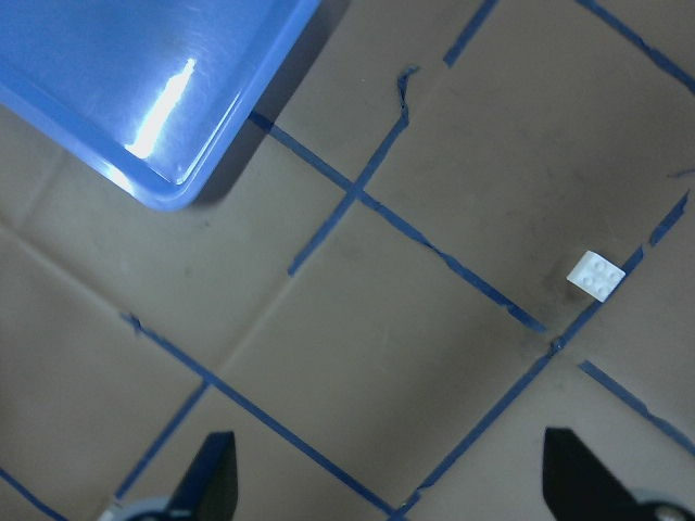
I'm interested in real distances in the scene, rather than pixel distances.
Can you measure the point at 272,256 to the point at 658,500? The distance from the point at 272,256 to the point at 658,500 is 0.443 meters.
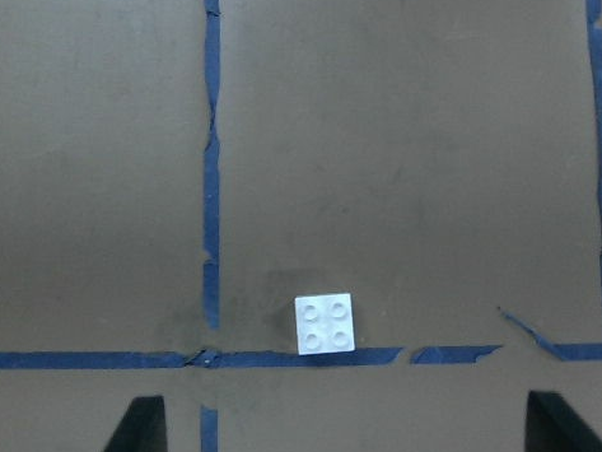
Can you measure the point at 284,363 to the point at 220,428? The distance from the point at 284,363 to the point at 220,428 is 0.053 meters.
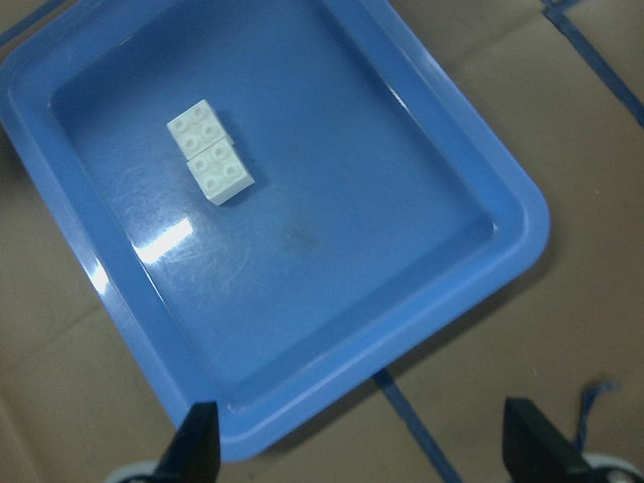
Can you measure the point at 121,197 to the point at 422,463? The distance from the point at 121,197 to the point at 422,463 is 0.280 meters.
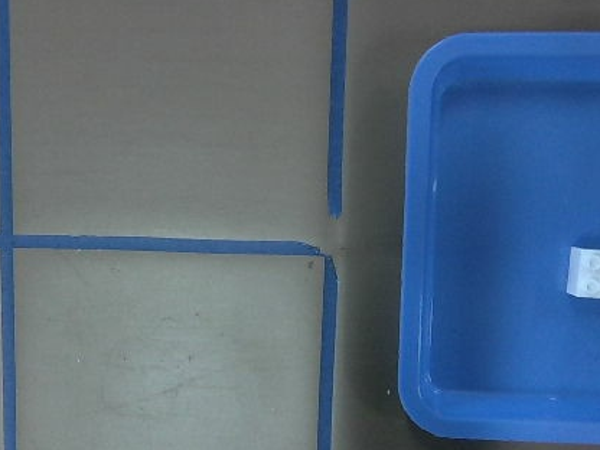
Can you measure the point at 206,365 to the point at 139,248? The distance from the point at 206,365 to the point at 139,248 is 0.100 meters.
